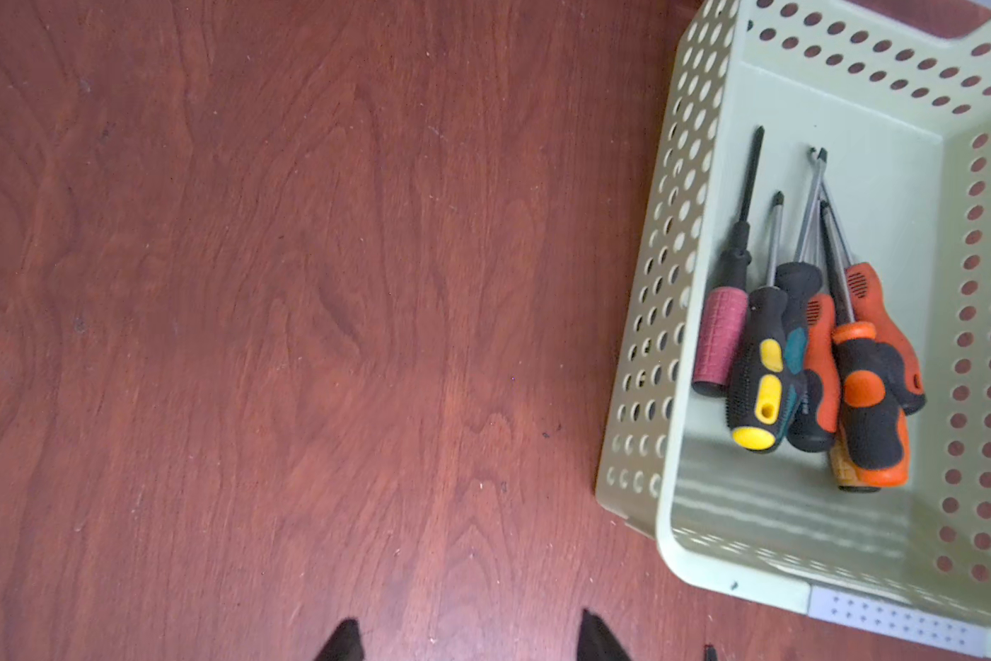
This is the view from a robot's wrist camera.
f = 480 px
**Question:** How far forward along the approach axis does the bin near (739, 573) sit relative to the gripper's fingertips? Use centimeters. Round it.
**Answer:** 6

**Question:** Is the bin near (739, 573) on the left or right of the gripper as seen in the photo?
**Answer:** right

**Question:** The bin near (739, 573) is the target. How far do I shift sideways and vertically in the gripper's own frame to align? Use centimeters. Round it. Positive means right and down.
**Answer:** 10, 6

